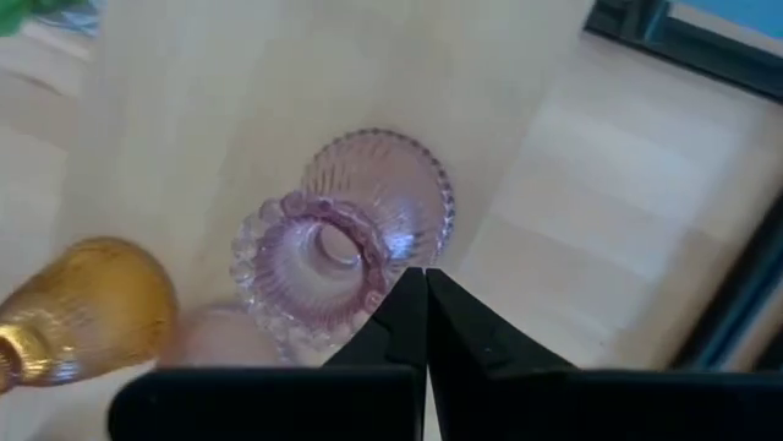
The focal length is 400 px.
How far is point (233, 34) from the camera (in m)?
0.171
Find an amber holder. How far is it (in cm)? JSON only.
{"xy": [85, 305], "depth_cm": 17.5}
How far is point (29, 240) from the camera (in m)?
0.376
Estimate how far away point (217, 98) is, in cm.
17.7
